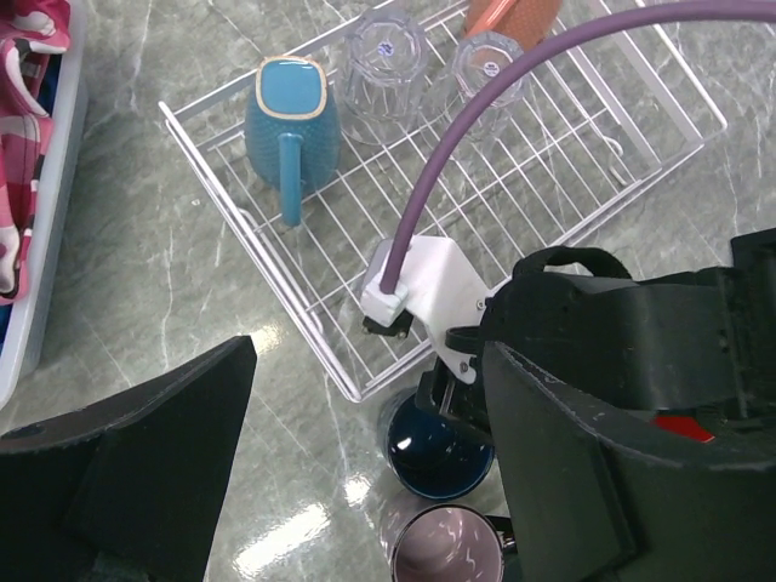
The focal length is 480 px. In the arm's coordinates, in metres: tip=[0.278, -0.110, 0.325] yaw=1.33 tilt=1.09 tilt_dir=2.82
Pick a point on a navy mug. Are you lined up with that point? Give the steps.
Navy mug: at (434, 461)
Where the gripper would land if lowered straight down: (330, 379)
Offset right in the picture ≈ 0.096 m
Offset up in the picture ≈ -0.074 m
Picture right, in the arm's axes = (cos(yaw), sin(yaw)) = (cos(1.33), sin(1.33)) = (0.238, 0.971)
Picture up, in the arm's axes = (-sin(yaw), cos(yaw)) = (-0.971, 0.238)
Move = offset right × picture right + offset up × picture up = 0.096 × (0.238, 0.971) + (-0.074) × (-0.971, 0.238) = (0.095, 0.076) m
Target = tip + move = (0.278, -0.110) + (0.095, 0.076) = (0.373, -0.034) m
Length of the move = √(0.095² + 0.076²) = 0.122 m
Lined up (within 0.02 m)? 0.122 ≥ 0.02, so no
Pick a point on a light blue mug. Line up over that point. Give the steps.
Light blue mug: at (292, 121)
Where the gripper would land if lowered straight down: (330, 379)
Offset right in the picture ≈ -0.037 m
Offset up in the picture ≈ 0.173 m
Picture right, in the arm's axes = (cos(yaw), sin(yaw)) = (cos(1.33), sin(1.33)) = (0.238, 0.971)
Picture up, in the arm's axes = (-sin(yaw), cos(yaw)) = (-0.971, 0.238)
Move = offset right × picture right + offset up × picture up = -0.037 × (0.238, 0.971) + 0.173 × (-0.971, 0.238) = (-0.177, 0.005) m
Target = tip + move = (0.278, -0.110) + (-0.177, 0.005) = (0.101, -0.105) m
Length of the move = √((-0.177)² + 0.005²) = 0.177 m
Lined up before the move (within 0.02 m)? 0.177 ≥ 0.02, so no
